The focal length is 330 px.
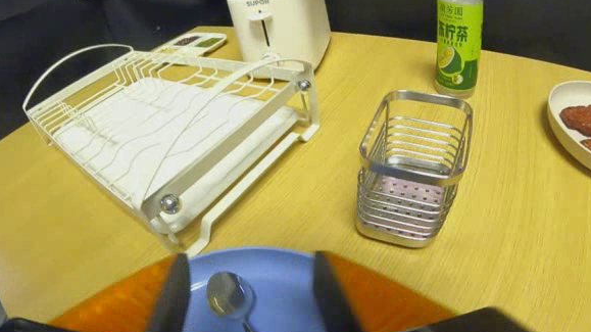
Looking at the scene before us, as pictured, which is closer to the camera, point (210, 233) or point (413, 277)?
point (413, 277)

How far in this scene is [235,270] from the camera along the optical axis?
0.745 ft

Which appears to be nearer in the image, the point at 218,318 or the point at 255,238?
the point at 218,318

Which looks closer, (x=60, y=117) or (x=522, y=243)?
(x=522, y=243)

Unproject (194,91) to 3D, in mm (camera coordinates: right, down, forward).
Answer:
(-161, -136, 506)

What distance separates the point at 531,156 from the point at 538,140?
38mm

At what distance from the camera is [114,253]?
28.1 cm

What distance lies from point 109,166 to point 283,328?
1.026 ft

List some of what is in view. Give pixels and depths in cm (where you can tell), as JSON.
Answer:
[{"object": "white dish rack", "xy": [171, 126], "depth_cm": 43.6}, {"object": "wooden table", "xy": [508, 232], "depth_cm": 23.5}, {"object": "metal wire basket", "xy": [412, 167]}, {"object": "green-labelled bottle", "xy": [458, 29], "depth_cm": 33.2}, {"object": "white toaster", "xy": [279, 18], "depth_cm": 41.8}]

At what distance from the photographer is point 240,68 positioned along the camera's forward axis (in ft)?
1.352

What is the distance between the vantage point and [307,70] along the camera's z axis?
0.348 m

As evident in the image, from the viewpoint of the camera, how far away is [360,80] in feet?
1.577

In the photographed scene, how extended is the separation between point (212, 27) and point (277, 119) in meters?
0.566

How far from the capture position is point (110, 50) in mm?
954

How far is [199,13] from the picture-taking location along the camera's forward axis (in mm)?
810

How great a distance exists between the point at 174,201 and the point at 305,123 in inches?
8.35

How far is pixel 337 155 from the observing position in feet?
1.159

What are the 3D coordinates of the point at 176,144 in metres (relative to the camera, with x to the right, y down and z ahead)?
(-0.149, -0.029, 0.399)
